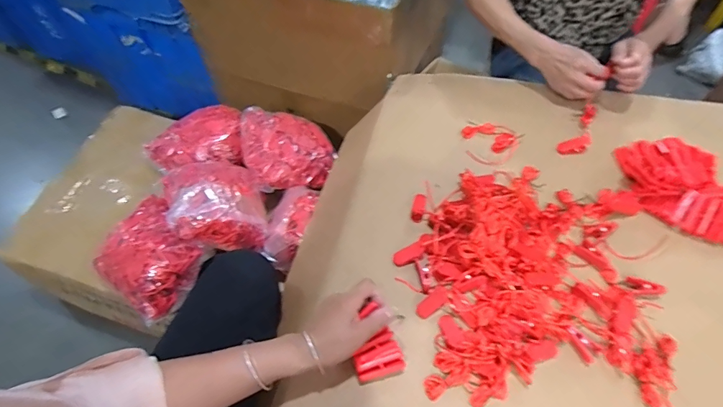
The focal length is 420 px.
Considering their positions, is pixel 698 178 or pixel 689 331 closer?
pixel 689 331

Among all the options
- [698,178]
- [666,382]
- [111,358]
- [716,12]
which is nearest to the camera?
[111,358]

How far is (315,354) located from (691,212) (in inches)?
22.52

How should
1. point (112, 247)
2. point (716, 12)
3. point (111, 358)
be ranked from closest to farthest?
point (111, 358), point (112, 247), point (716, 12)

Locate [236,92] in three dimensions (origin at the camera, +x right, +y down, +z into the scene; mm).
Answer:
(-372, -331, 1252)

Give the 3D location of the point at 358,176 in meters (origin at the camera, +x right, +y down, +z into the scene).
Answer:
(-0.004, -0.046, 0.722)

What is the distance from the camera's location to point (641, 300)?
55.4cm

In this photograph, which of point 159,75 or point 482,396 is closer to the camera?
point 482,396

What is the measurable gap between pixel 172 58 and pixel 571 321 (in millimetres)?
1205

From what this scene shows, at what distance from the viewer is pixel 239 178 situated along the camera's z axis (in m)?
0.798

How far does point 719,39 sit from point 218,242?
175.0cm

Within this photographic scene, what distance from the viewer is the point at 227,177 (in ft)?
2.521

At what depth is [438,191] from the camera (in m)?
0.681

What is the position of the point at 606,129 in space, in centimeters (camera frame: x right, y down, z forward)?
(43.3, -13.0, 74.1)

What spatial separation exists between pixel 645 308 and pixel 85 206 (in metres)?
1.101

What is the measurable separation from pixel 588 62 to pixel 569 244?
1.138ft

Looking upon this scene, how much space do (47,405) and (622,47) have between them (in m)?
0.913

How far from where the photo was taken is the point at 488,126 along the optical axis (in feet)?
2.440

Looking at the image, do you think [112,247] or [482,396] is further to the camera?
[112,247]

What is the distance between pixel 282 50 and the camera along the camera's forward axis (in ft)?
3.651

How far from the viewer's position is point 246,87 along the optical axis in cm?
123.4

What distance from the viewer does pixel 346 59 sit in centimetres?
111.2

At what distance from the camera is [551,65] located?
2.507ft
